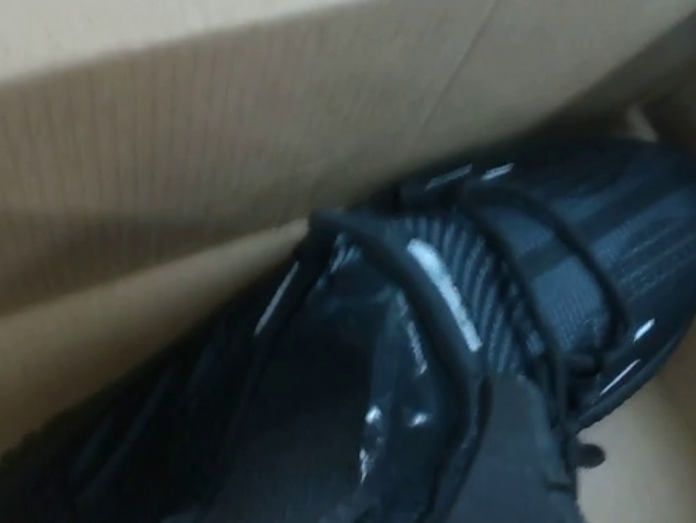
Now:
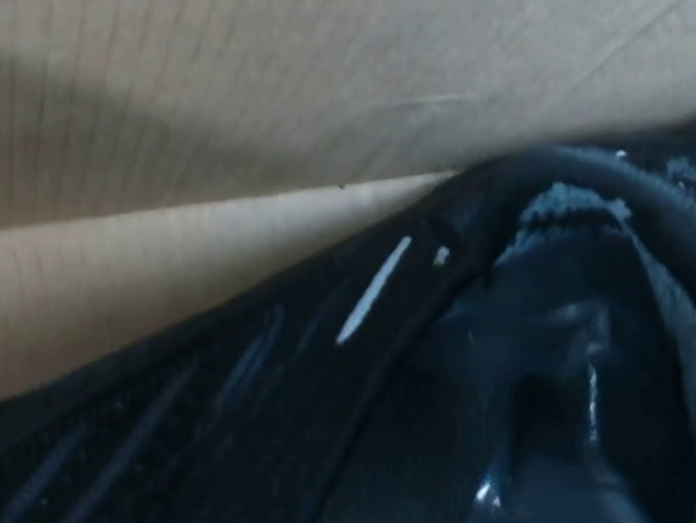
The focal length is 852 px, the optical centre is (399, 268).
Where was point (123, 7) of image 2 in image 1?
[83, 174]
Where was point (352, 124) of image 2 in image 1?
[262, 193]
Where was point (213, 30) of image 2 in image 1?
[141, 170]
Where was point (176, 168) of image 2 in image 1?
[151, 244]
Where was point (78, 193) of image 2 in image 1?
[91, 272]
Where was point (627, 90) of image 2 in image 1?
[463, 125]
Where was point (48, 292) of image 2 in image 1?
[86, 339]
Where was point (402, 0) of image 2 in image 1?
[254, 127]
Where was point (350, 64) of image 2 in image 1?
[239, 164]
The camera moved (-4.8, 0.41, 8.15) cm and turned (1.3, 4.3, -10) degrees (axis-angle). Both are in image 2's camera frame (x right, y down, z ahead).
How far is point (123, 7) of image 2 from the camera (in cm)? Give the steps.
In image 1: (83, 174)
Lens distortion: small
With the camera's turn undone = (83, 174) rotated by (-1.3, -4.3, 10) degrees = (30, 130)
Shift in y = 130 - 7 = 123 px
Pixels from centre = 130 - 268 = -138 px
Depth = (focal length * move down - pixels from centre * move ahead) / shift = (852 * 0.41 - (-138) * 8.15) / 123 = (349.32 - (-1124.7)) / 123 = 1474.02 / 123 = 12.0 cm
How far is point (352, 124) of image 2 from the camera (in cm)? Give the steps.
In image 1: (262, 193)
Lens distortion: small
With the camera's turn undone = (262, 193) rotated by (-1.3, -4.3, 10) degrees = (210, 183)
Shift in x = 210 - 352 = -142 px
Pixels from centre = 210 - 399 = -189 px
Depth = (focal length * move right - pixels from centre * move ahead) / shift = (852 * (-4.8) - (-189) * 8.15) / (-142) = (-4089.6 - (-1540.35)) / (-142) = -2549.25 / (-142) = 18.0 cm
